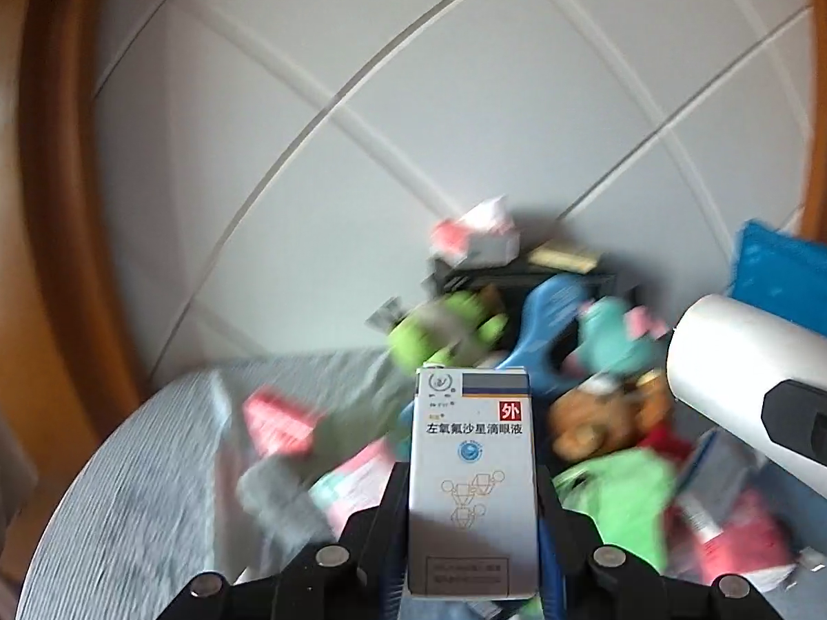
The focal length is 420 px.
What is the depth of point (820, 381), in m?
0.088
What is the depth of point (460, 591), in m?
0.086
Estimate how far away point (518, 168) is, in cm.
66.2
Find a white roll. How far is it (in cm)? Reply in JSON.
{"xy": [729, 348], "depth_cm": 12.0}
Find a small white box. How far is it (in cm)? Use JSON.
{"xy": [473, 461], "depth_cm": 10.0}
